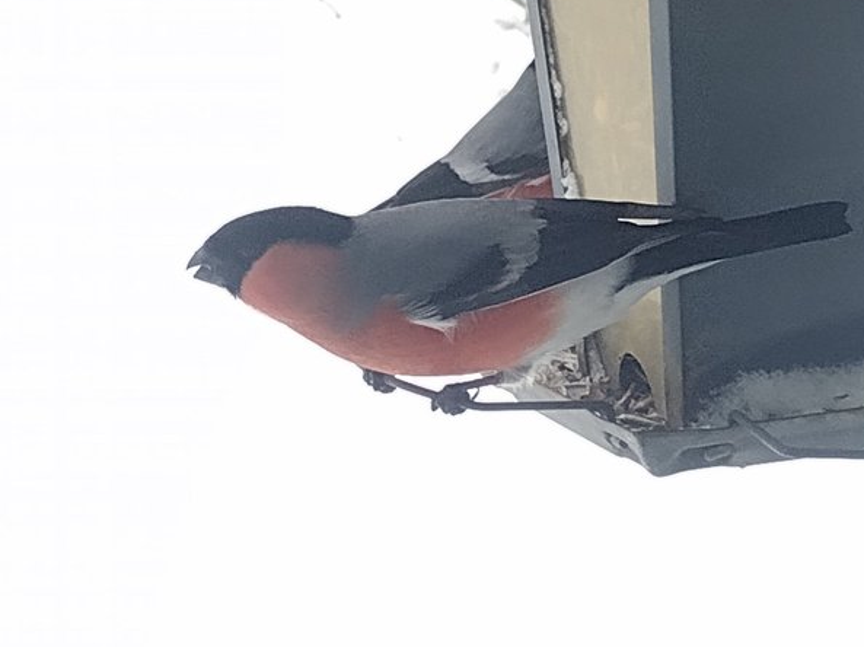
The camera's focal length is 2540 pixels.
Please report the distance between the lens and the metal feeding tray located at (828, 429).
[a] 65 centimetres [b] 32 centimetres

[a] 65 centimetres

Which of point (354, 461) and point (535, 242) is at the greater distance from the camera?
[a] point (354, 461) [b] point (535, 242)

[a] point (354, 461)

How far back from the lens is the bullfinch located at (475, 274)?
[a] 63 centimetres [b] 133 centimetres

[a] 63 centimetres

